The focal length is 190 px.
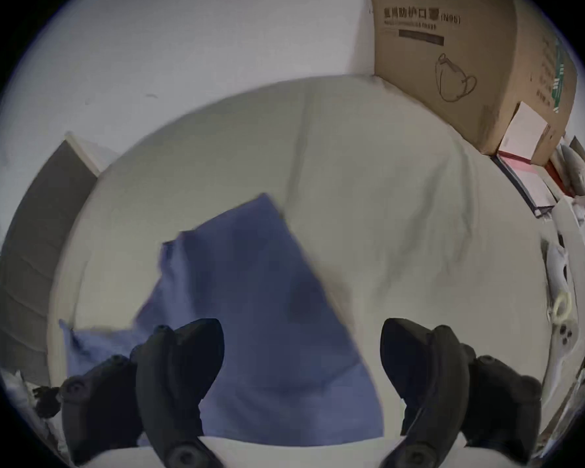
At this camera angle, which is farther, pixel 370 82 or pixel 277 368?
pixel 370 82

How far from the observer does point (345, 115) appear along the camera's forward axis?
12.67 inches

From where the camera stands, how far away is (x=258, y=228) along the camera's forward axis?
0.208 m

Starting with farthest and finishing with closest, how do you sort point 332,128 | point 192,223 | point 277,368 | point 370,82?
point 370,82 > point 332,128 > point 192,223 > point 277,368

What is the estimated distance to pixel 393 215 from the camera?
0.607ft

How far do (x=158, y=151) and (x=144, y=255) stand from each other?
0.403 m

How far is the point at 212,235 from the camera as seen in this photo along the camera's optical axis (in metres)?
0.216

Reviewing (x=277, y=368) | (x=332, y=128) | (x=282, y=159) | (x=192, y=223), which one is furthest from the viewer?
(x=332, y=128)

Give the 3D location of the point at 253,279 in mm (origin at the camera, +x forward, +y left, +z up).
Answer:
(177, 38, -44)

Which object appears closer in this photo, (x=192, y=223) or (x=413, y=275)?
(x=413, y=275)

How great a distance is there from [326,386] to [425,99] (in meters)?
0.647

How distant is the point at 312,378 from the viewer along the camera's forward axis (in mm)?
120

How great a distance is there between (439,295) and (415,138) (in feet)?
0.880

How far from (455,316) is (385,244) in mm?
104

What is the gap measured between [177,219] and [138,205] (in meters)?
0.170

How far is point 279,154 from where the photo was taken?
277 mm

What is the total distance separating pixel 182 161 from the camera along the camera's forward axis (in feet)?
1.138

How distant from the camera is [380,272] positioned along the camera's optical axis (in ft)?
0.514

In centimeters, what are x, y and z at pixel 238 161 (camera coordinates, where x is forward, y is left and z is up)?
(29.0, 9.1, 12.2)

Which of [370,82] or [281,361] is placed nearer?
[281,361]

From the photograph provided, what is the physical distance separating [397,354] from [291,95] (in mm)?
585

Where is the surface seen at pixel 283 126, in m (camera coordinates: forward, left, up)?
(0.329, 0.020, 0.211)

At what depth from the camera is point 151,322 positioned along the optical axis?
0.169m
